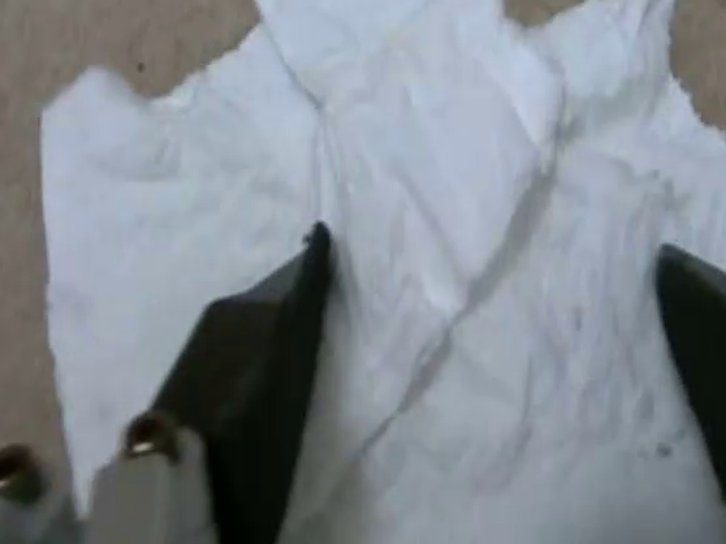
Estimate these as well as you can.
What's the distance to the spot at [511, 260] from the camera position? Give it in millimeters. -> Close to 123 millimeters.
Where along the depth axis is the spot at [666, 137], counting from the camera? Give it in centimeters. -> Maybe 12.9 centimeters.
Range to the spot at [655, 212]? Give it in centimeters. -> Estimated at 12.3 centimeters.
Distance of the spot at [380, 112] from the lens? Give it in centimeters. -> Looks like 13.1 centimeters.
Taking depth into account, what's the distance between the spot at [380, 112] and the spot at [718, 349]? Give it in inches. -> I get 2.8 inches.
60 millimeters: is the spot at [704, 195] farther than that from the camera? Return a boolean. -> true
